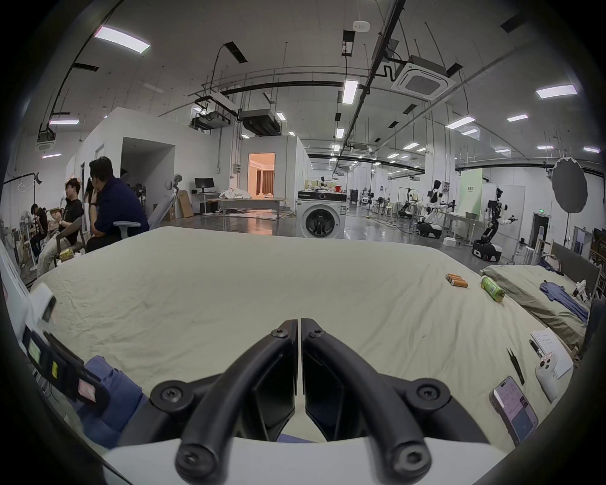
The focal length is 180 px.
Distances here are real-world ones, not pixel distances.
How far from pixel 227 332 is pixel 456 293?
27.14 inches

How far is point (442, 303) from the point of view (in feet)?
1.329

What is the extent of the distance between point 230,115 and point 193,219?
419.3cm

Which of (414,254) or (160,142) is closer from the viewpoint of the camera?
(414,254)

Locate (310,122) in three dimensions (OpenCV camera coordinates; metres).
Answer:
(0.350, -5.972, 7.650)

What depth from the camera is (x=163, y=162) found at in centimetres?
415.8

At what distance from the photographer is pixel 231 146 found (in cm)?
574.6

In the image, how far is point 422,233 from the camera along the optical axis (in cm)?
401.7

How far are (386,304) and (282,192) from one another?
6.806m

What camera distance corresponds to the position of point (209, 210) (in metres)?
5.584

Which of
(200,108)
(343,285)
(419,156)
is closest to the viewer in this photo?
(343,285)

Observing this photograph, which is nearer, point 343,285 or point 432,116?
point 343,285

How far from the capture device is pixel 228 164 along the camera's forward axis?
594.7cm

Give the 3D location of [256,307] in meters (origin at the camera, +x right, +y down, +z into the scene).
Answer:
(-0.110, 0.152, 0.400)

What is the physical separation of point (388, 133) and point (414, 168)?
90.36 inches

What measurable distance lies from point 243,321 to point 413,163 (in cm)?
936.4

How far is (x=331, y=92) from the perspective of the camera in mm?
5541

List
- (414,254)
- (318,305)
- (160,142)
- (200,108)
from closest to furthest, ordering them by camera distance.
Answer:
1. (318,305)
2. (414,254)
3. (160,142)
4. (200,108)

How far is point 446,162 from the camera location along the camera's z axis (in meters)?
4.882

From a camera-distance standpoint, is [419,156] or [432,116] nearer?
[432,116]

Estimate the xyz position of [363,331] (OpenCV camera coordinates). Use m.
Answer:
(0.125, 0.184, 0.332)

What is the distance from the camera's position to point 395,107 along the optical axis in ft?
18.870

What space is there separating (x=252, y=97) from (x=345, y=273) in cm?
845.4
